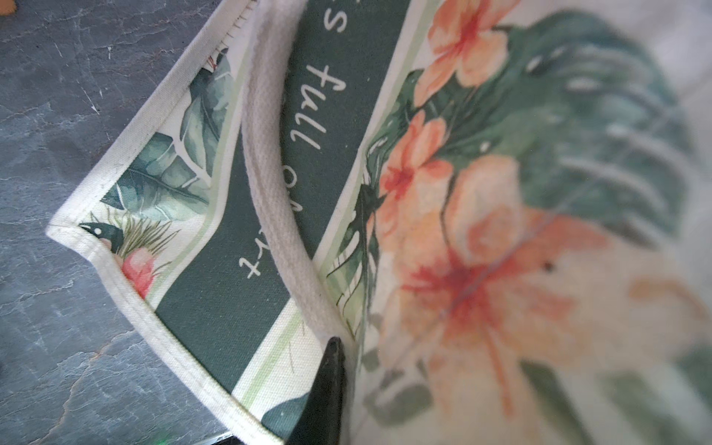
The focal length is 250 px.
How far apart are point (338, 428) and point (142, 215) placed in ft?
0.708

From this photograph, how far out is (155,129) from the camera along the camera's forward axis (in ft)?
0.672

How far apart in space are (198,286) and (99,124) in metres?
0.151

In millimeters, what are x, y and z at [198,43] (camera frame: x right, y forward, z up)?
(-132, 209, 136)

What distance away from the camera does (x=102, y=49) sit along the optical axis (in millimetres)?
195

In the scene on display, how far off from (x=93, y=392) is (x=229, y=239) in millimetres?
208

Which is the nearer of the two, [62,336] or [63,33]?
[63,33]

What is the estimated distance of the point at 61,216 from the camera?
0.199 meters

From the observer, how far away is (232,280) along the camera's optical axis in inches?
6.90

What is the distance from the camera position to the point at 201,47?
8.16 inches

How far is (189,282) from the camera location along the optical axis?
0.608 ft

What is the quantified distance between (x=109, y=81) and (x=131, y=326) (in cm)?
20.0

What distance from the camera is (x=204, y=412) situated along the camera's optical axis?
0.875 ft

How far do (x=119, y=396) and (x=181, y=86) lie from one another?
0.274 metres

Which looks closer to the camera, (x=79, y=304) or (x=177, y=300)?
(x=177, y=300)

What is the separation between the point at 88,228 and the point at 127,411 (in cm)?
17.1

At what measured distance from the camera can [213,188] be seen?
18.4 centimetres

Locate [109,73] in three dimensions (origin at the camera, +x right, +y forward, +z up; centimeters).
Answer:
(-19.6, 19.9, 10.7)

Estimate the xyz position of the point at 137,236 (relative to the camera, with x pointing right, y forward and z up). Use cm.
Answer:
(-17.0, 19.4, -1.5)

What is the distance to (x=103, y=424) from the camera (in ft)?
0.766

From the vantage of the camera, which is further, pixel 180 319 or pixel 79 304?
pixel 79 304
